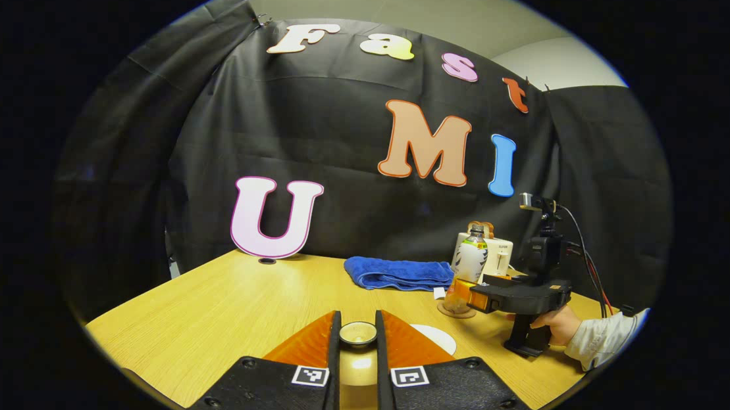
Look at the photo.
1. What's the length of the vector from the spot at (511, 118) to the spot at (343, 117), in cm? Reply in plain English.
The Euclidean distance from the spot at (511, 118) to the spot at (343, 117) measures 68.6 centimetres.
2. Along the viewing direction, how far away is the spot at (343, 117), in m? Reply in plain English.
The spot at (343, 117) is at a depth of 0.628 metres.
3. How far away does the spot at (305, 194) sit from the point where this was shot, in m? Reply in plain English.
The depth of the spot at (305, 194) is 0.619 metres.
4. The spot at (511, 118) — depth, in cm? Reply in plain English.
The camera sees the spot at (511, 118) at a depth of 65.8 centimetres.
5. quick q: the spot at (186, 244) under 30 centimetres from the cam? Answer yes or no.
no
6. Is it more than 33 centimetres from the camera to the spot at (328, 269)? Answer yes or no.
yes
